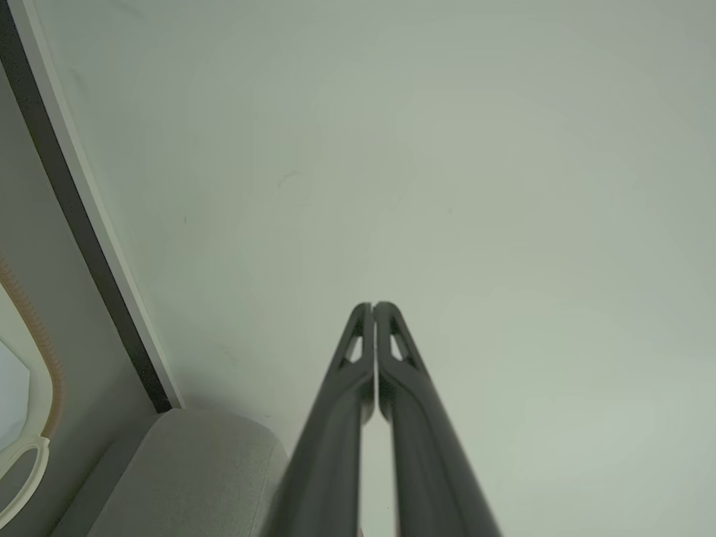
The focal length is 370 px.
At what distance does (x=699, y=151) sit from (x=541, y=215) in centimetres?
22.8

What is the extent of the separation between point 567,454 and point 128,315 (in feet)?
3.401

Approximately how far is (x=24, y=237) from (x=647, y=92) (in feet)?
2.905

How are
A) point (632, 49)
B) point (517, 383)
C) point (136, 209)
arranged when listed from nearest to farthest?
point (632, 49) → point (136, 209) → point (517, 383)

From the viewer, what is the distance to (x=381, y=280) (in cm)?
63.3

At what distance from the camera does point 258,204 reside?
0.575m

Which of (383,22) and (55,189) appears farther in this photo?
(55,189)

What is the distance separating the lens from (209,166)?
0.548 meters

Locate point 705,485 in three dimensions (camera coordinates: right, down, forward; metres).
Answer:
(0.941, 0.586, 0.891)

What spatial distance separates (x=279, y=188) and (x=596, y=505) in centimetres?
119.4

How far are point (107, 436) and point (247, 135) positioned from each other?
61.9 cm

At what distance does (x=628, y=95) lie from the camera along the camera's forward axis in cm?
47.3

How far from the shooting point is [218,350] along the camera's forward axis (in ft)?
2.407

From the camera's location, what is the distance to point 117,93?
50.2 centimetres

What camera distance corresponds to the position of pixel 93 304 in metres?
0.649

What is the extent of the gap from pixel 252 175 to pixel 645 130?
561 mm

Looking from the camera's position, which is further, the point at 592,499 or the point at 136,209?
the point at 592,499

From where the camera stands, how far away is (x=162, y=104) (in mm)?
507

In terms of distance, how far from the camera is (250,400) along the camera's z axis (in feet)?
2.642

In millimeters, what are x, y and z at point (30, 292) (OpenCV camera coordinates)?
(-482, 35, 528)

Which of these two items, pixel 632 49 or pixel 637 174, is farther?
pixel 637 174

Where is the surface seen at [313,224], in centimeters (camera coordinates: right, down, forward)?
(-7.0, -7.0, 58.6)

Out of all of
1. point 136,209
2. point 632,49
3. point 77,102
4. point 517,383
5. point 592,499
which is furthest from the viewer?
point 592,499
